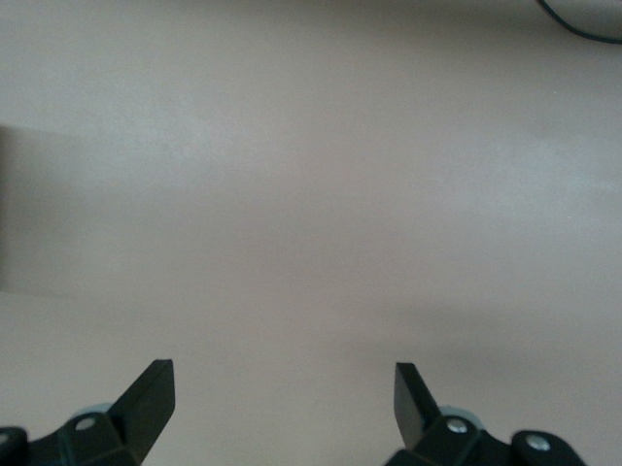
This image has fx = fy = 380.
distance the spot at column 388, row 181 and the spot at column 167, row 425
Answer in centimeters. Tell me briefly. About 53 cm apart.
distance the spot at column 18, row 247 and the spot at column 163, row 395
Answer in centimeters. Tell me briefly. About 60 cm apart.
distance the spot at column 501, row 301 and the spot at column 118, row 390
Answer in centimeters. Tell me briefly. About 63 cm apart.
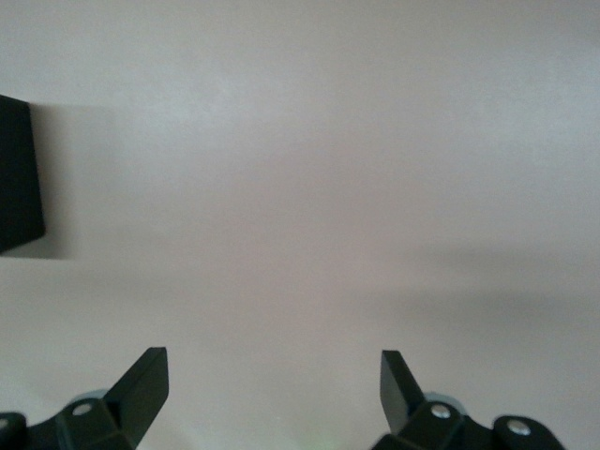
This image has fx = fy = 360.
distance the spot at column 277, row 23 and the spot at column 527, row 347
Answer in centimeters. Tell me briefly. About 63 cm apart.
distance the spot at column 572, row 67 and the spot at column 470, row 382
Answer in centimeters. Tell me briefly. About 50 cm apart.
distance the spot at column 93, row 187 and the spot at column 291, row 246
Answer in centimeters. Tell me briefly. About 34 cm apart.
